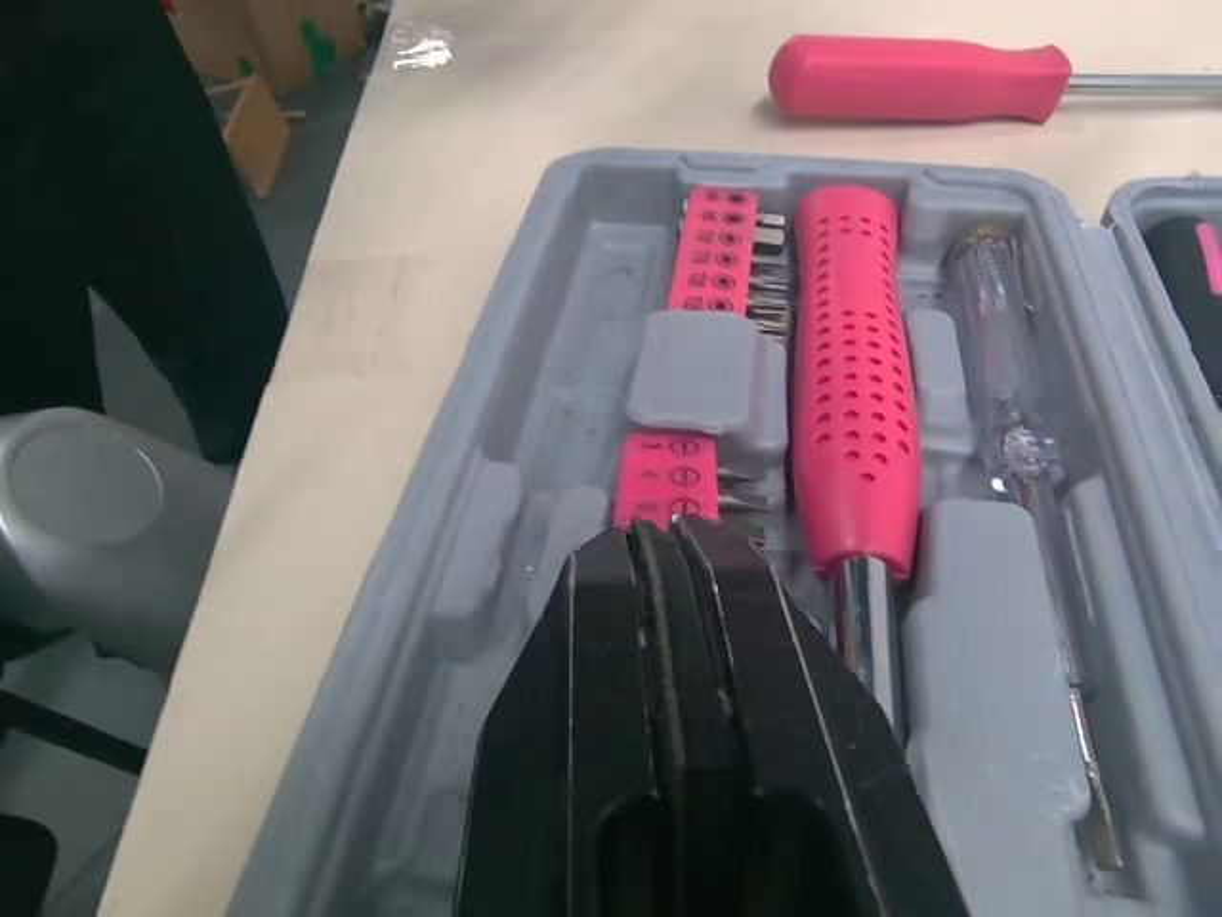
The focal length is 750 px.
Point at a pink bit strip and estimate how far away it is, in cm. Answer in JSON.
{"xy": [669, 470], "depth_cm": 12.7}
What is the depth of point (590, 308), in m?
0.178
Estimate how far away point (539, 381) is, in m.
0.165
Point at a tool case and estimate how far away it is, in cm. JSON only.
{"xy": [545, 363], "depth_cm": 16.8}
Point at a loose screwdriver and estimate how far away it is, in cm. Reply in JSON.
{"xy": [915, 79], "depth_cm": 23.0}
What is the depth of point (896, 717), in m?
0.103
